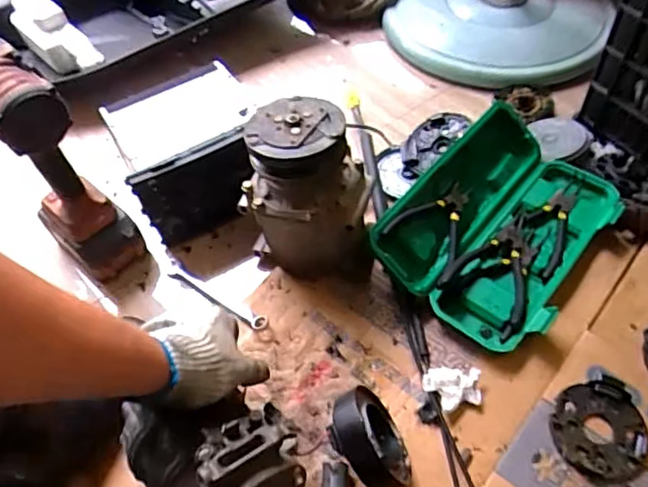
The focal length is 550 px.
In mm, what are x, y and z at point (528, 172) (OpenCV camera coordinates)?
(283, -98, 754)

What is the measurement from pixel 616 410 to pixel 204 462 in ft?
1.356

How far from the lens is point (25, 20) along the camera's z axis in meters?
0.863

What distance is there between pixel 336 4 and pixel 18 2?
1.840 feet

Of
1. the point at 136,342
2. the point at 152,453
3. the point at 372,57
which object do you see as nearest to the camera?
the point at 136,342

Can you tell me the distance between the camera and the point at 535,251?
0.673 m

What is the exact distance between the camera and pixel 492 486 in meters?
0.529

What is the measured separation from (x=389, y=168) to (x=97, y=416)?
495 millimetres

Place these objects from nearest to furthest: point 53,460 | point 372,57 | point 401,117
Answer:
1. point 53,460
2. point 401,117
3. point 372,57

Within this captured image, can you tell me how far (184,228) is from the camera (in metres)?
0.699

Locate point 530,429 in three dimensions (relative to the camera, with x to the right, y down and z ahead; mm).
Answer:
(210, 189, 556)

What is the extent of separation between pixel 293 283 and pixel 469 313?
213mm

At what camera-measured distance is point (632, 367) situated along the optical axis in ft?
1.918

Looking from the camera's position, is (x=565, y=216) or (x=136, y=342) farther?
(x=565, y=216)

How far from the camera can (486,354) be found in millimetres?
607

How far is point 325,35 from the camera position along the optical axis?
1085mm

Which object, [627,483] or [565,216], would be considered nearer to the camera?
[627,483]

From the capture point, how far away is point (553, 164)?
76.3cm

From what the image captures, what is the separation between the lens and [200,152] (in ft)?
2.162

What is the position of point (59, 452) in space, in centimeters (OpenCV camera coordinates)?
(-24.4, 19.3, 50.5)

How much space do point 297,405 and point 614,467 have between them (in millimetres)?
318

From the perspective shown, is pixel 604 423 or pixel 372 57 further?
pixel 372 57

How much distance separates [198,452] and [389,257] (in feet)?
0.976
